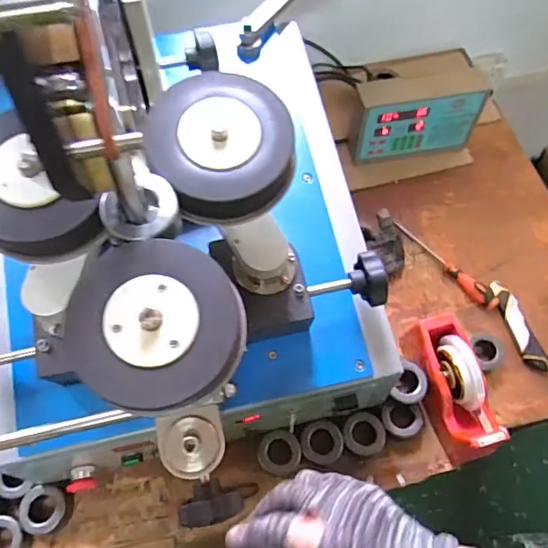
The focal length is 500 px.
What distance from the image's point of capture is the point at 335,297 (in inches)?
24.72

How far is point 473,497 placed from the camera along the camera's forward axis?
1310 millimetres

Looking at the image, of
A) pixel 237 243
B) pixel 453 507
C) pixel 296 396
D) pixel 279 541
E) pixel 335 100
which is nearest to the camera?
pixel 279 541

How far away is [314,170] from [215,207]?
261mm

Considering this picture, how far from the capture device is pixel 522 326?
81.0 centimetres

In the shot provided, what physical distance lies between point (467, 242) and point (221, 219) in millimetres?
591

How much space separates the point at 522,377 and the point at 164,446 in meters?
0.590

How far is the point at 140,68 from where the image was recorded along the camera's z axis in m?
0.568

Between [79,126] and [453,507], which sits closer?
[79,126]

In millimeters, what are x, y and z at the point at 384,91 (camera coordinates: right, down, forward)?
(191, -316, 861)

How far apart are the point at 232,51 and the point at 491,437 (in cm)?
66.1

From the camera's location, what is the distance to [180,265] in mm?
393

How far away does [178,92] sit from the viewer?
0.445 metres

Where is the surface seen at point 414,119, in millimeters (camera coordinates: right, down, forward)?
(250, -274, 882)

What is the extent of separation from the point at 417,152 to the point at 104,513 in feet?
2.661

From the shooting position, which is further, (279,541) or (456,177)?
(456,177)

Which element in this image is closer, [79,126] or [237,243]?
[79,126]

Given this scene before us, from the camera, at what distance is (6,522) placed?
67.5cm

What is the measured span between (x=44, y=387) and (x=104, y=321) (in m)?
0.268

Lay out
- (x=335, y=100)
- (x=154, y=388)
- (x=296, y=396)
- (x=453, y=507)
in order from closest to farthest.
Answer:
(x=154, y=388), (x=296, y=396), (x=335, y=100), (x=453, y=507)

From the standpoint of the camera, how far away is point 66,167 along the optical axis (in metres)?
0.339

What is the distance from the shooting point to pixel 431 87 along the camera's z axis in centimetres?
85.2

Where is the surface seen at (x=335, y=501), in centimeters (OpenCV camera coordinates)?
(4.3, 15.7, 34.4)
